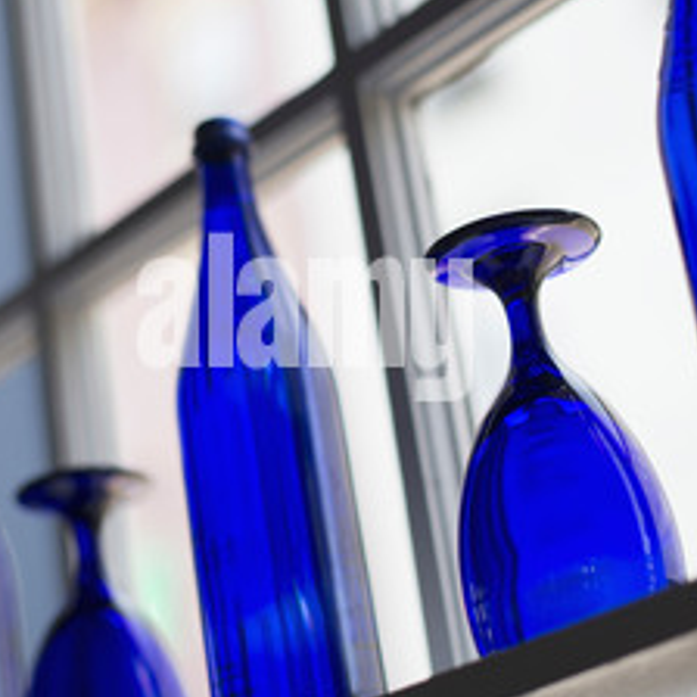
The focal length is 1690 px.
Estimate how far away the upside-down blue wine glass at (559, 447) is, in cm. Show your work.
Endpoints: (486, 216), (587, 619)
Physical size ~ 21.3 cm
Size in pixels = sqrt((587 - 486)**2 + (619 - 216)**2) = 415 px
Distance from the camera = focal length * physical size / size in pixels = 1690 * 21.3 / 415 = 86.7 cm
